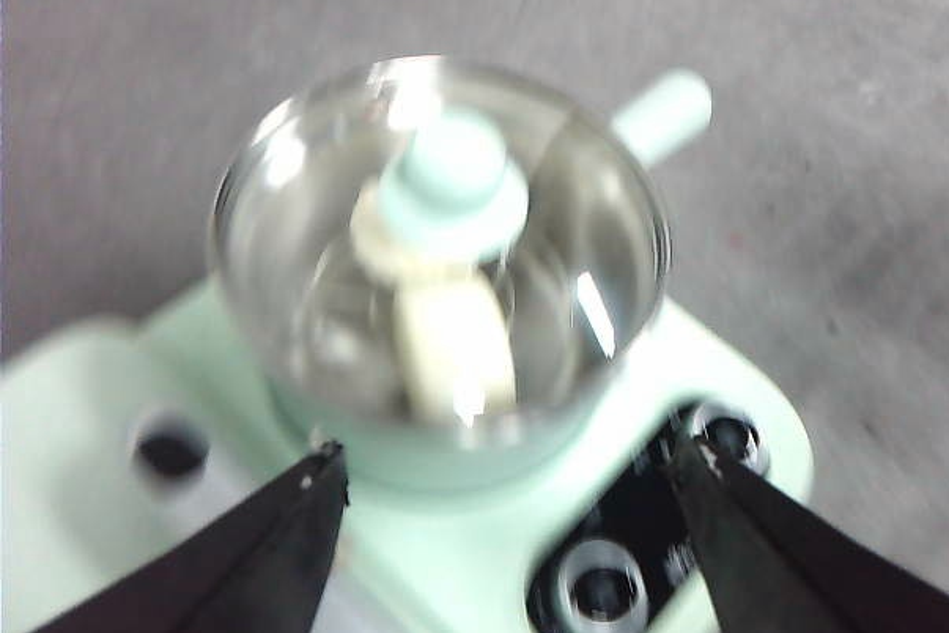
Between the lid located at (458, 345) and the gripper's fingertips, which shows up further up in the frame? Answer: The lid located at (458, 345).
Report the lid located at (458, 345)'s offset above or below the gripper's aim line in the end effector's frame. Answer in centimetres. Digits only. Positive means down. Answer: +3.5
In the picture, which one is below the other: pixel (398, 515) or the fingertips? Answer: Pixel (398, 515).
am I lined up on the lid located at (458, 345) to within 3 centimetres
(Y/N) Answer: N.
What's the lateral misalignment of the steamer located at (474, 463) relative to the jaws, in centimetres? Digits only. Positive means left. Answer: +1.3
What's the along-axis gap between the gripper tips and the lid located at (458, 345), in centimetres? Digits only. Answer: 11.6
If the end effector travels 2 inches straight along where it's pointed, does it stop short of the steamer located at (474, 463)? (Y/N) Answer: Y.
